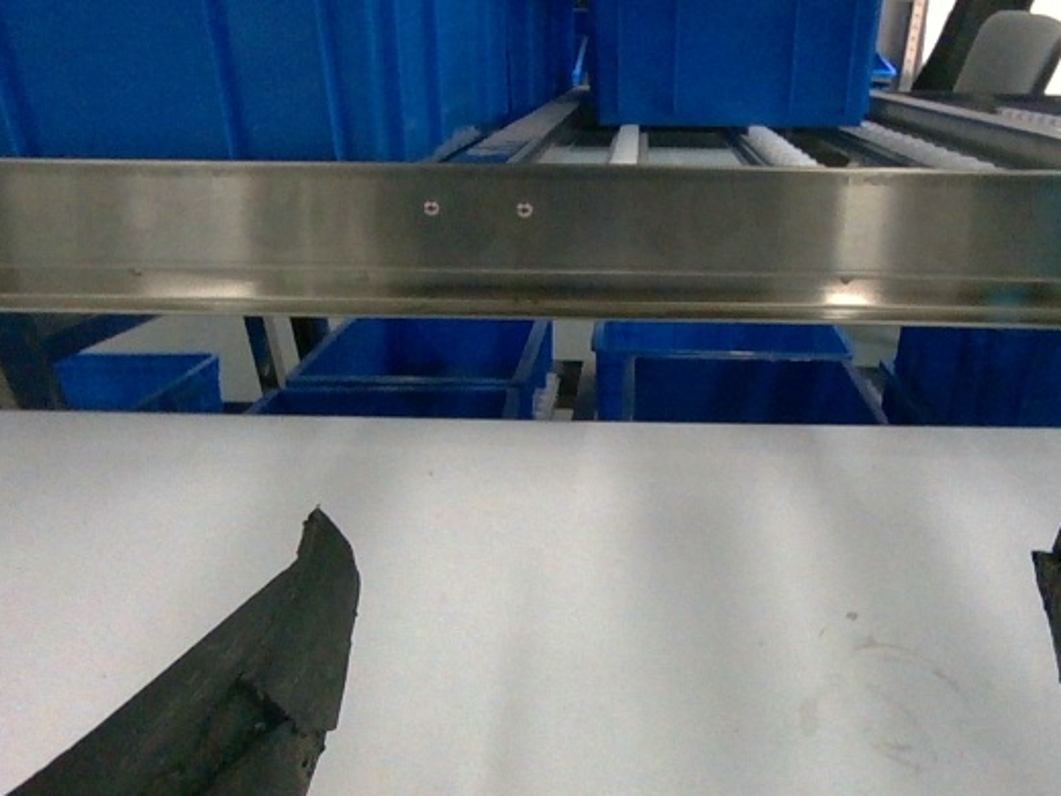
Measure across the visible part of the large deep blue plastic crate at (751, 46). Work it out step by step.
Actual size: about 31.6 cm
Edge pixels: (592, 46), (874, 46)
Apparent size = 874 - 592 = 282 px
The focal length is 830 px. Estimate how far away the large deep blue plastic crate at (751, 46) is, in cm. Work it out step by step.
Depth = focal length * actual size / apparent size = 830 * 31.6 / 282 = 93.0 cm
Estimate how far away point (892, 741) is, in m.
0.371
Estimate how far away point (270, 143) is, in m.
0.516
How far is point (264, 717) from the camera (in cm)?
7.7
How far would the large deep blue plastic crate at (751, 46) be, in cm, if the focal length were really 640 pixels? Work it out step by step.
Depth = focal length * actual size / apparent size = 640 * 31.6 / 282 = 71.7 cm
